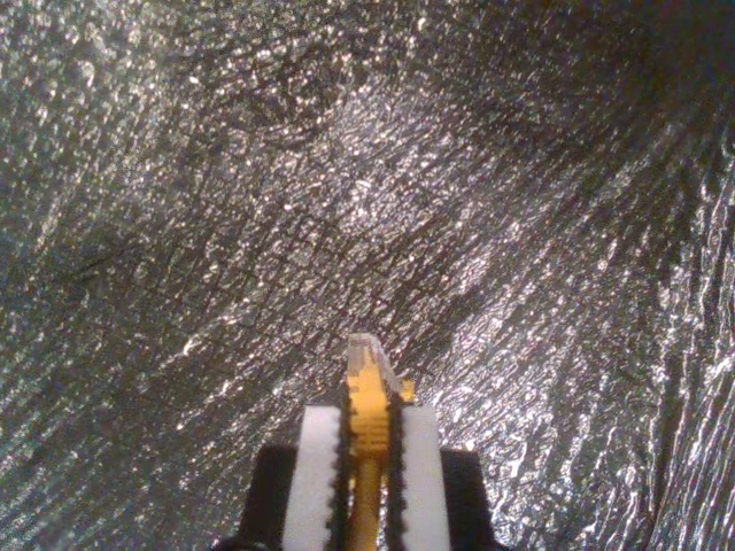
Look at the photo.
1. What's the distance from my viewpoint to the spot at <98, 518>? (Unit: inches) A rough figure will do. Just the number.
10
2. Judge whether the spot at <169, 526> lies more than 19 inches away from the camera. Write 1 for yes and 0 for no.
0
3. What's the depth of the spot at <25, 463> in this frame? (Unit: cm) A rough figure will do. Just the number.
25
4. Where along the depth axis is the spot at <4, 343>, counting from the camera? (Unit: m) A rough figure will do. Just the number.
0.24
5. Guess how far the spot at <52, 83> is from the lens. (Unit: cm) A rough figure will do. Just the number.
23
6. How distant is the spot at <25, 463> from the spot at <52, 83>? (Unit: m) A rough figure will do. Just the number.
0.13
